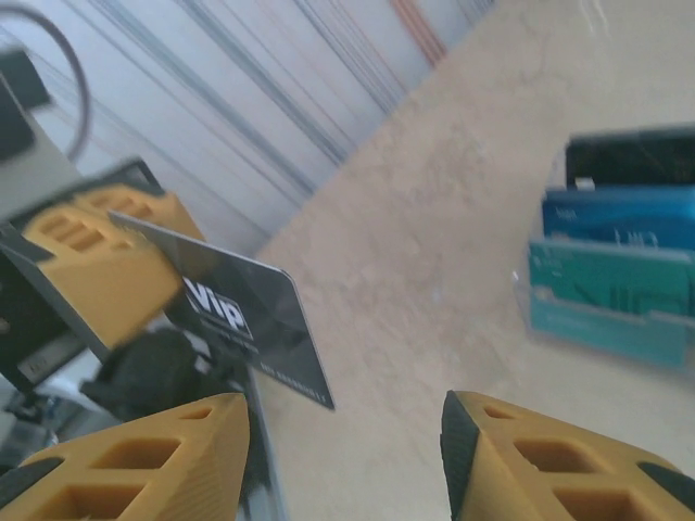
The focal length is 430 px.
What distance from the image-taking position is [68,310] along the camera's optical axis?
141 mm

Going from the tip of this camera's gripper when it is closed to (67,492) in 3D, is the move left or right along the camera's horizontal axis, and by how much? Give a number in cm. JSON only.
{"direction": "left", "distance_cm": 3.9}

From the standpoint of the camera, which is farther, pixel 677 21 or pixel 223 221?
pixel 223 221

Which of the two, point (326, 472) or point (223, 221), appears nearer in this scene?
point (326, 472)

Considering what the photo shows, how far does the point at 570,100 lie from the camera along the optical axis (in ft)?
1.32

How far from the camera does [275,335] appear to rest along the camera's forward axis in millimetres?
118

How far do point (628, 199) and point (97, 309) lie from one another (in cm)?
26.4

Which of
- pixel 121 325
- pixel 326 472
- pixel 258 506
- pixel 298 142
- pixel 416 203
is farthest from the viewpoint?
pixel 298 142

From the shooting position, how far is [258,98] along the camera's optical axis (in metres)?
0.63

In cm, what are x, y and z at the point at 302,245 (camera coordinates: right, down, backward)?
(-5.8, -1.7, -59.0)

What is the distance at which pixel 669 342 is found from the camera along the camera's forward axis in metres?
0.22

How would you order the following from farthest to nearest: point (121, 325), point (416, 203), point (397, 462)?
point (416, 203)
point (397, 462)
point (121, 325)

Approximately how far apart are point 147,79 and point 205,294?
1.823 ft

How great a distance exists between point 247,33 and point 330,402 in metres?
0.60

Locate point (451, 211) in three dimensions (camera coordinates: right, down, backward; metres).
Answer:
(0.106, -0.047, -0.426)

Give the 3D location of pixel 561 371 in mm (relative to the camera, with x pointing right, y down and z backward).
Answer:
(138, 73, -271)

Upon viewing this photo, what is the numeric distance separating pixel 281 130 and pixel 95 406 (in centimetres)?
45.3

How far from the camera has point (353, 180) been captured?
59.9 centimetres

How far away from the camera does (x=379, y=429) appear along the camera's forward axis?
0.34 m

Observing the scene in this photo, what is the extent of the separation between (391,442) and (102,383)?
25.2cm

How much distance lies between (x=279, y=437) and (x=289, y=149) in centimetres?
43.9

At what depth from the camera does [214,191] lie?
26.46 inches

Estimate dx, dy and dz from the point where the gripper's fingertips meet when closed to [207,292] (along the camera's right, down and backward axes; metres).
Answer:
(-0.042, -0.023, -0.035)

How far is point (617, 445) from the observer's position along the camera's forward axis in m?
0.07

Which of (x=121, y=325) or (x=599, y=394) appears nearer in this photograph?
(x=121, y=325)

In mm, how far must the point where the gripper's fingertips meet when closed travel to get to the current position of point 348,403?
297

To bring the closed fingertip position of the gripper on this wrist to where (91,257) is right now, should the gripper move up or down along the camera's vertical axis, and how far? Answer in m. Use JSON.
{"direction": "up", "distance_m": 0.034}
